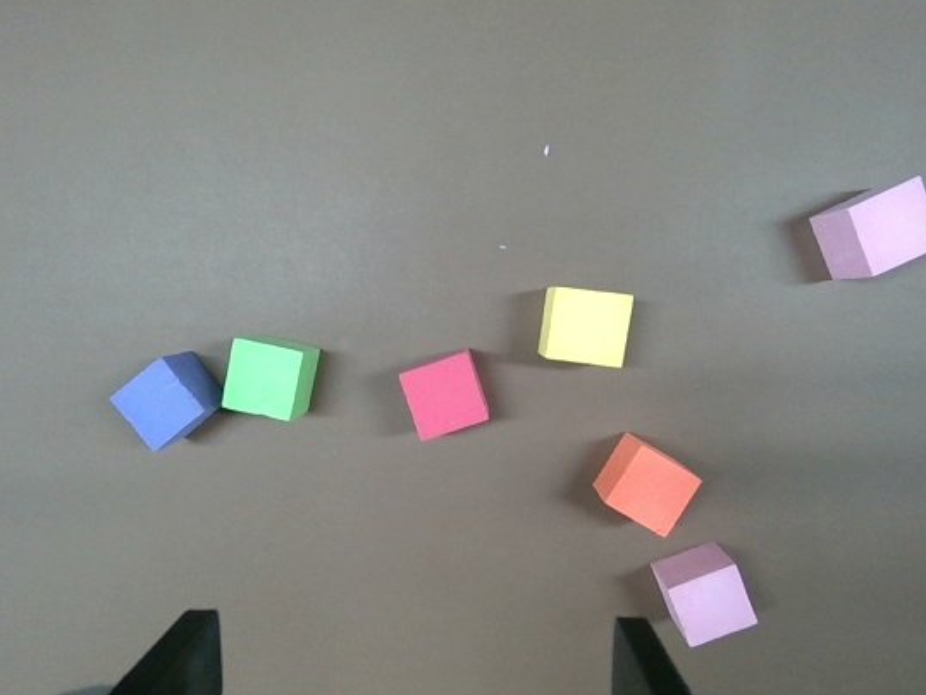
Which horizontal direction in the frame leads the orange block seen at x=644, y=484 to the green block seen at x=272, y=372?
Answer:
left
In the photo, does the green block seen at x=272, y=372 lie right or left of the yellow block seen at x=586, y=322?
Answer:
left
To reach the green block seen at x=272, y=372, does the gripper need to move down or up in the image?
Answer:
up
